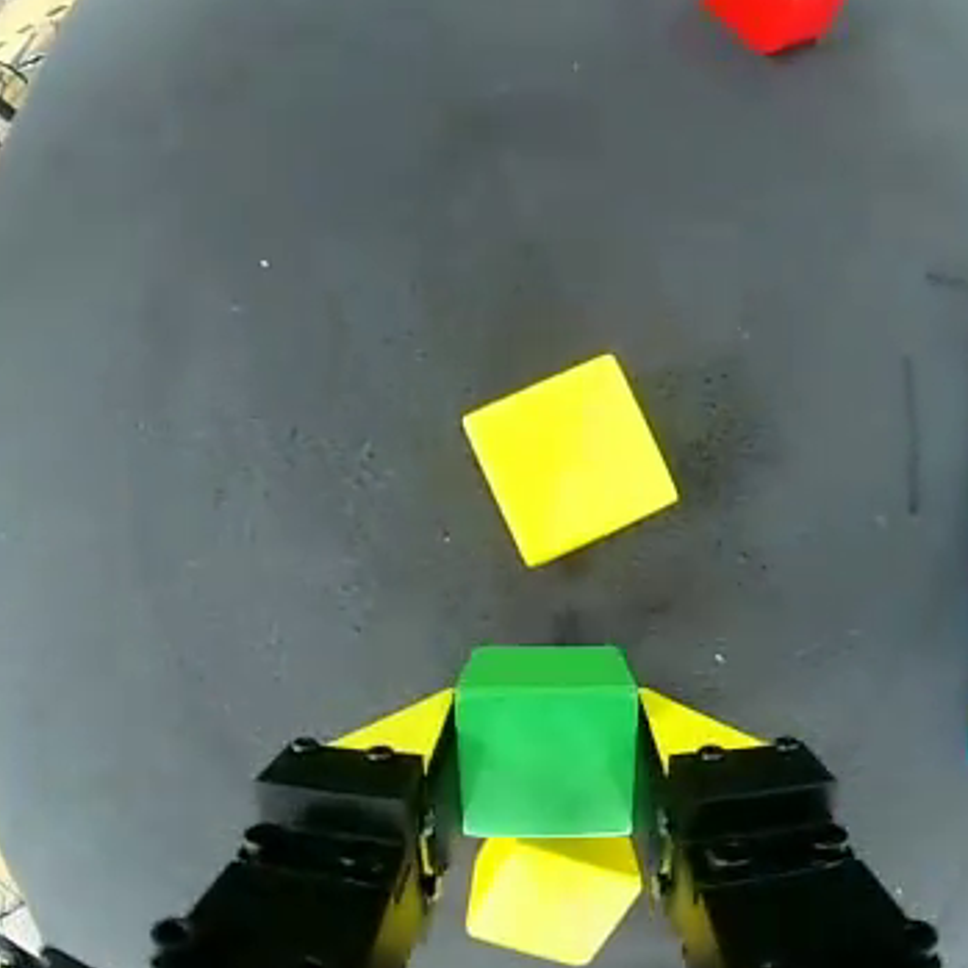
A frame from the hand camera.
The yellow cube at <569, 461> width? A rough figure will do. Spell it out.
twenty-nine millimetres
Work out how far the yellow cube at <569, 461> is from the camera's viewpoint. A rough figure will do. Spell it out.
one hundred one millimetres
